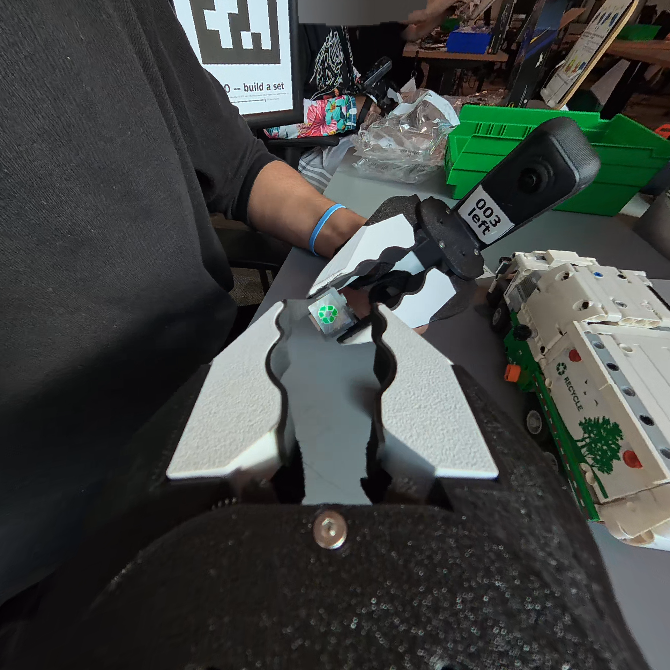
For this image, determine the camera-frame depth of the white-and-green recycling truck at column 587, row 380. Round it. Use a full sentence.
The range from the camera to the white-and-green recycling truck at column 587, row 380 is 0.17 metres.
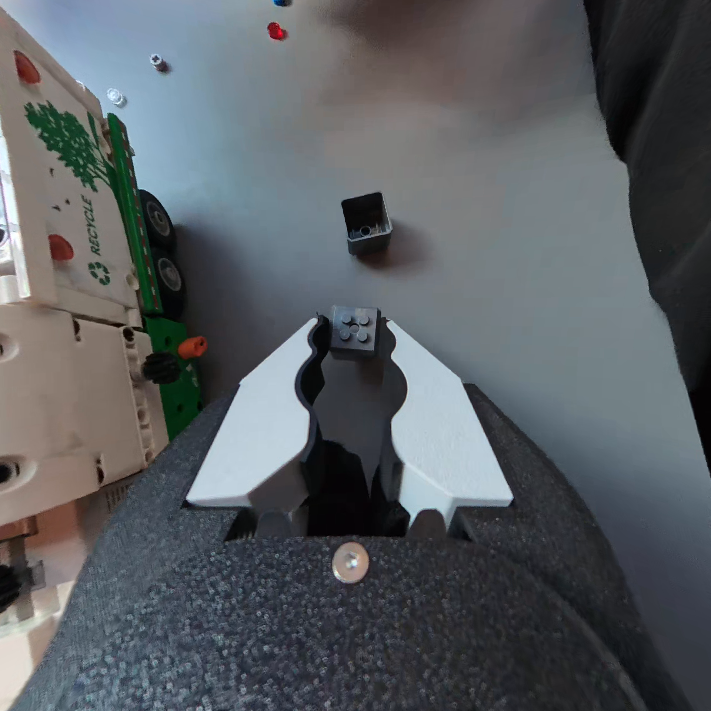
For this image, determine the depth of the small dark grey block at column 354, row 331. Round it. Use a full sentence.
The range from the camera to the small dark grey block at column 354, row 331 is 0.14 metres.
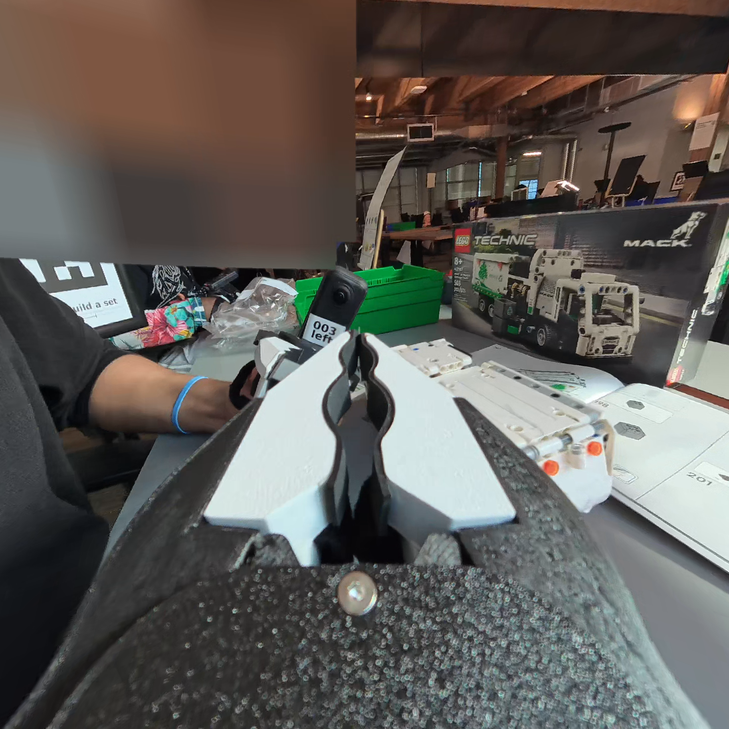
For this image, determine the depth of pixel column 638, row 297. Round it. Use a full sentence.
The range from the camera to pixel column 638, row 297 is 0.36 metres.
